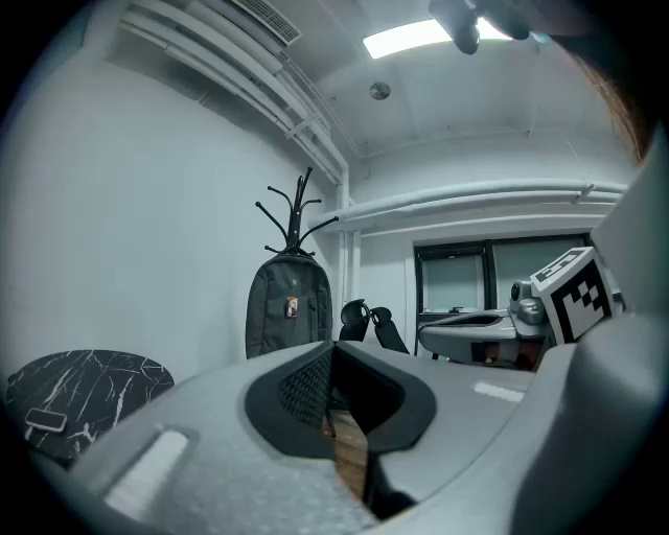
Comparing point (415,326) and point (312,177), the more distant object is point (312,177).
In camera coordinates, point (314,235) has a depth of 195 cm.
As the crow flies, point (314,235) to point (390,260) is 98 cm.
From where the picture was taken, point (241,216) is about 114 cm away.
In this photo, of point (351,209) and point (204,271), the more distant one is point (351,209).
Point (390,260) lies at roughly 181 cm from the camera.
